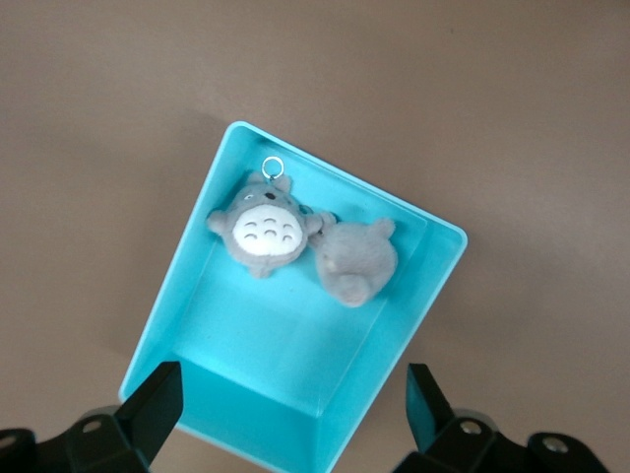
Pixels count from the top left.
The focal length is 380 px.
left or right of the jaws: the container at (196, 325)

Left

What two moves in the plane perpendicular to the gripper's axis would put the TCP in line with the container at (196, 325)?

147 mm left, 76 mm down

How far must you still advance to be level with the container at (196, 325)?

Approximately 320 mm

